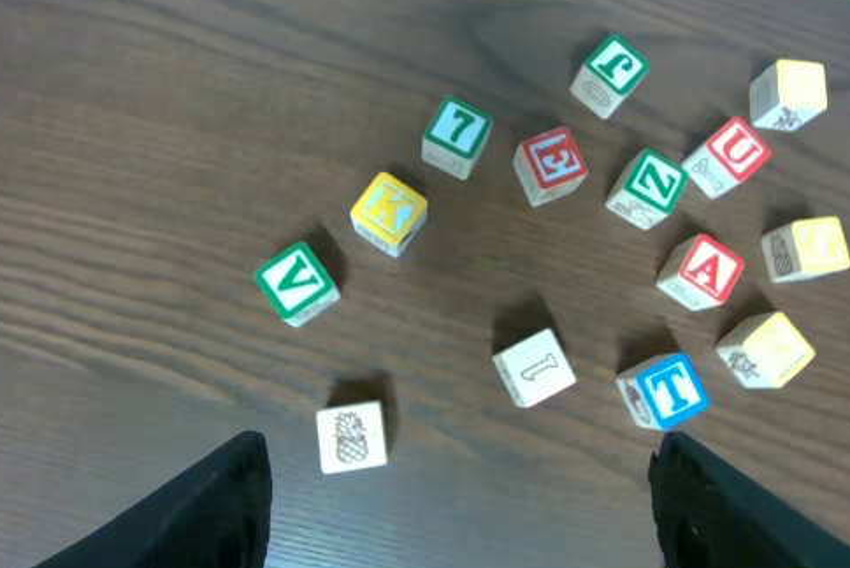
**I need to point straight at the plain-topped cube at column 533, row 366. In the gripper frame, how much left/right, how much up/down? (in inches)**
right by 1.5, down by 3.9

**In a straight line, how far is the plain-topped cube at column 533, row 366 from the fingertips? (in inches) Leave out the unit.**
7.7

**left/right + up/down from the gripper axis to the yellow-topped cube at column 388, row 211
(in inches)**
left by 1.4, down by 1.3

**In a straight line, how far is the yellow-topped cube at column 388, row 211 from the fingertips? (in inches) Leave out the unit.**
8.4

